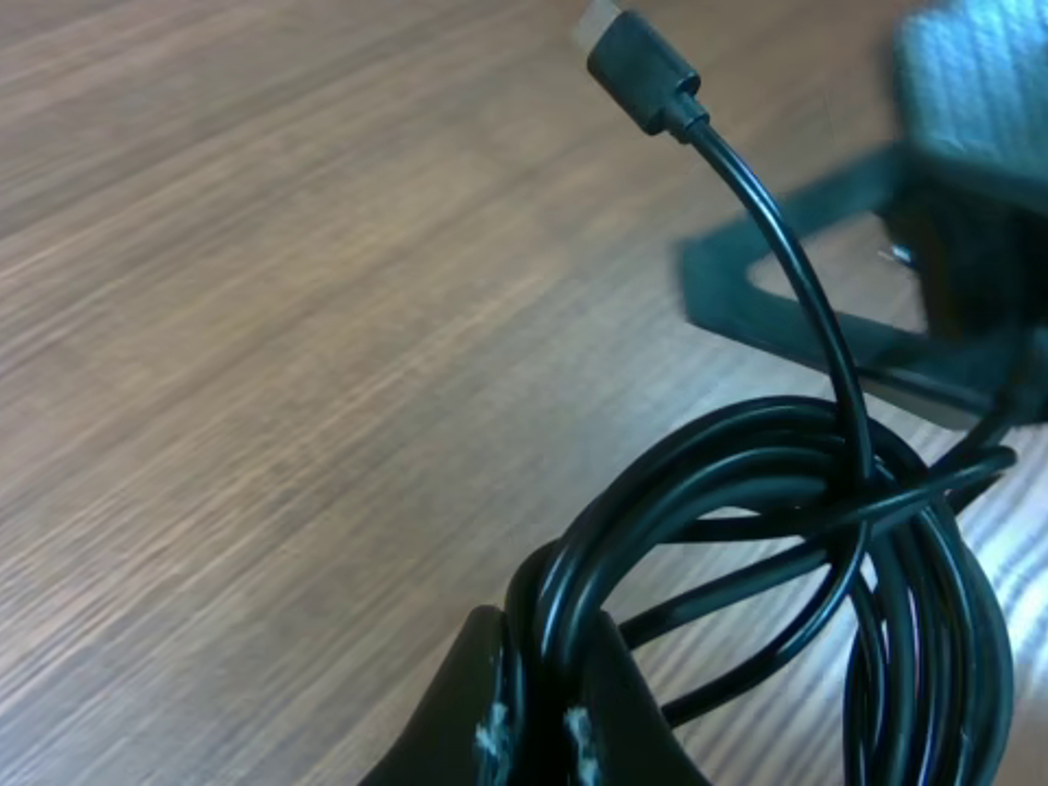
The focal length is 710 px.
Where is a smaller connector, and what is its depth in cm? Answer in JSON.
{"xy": [647, 77], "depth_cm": 11.2}
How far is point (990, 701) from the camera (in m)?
0.128
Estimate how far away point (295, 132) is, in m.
0.330
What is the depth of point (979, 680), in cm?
12.8
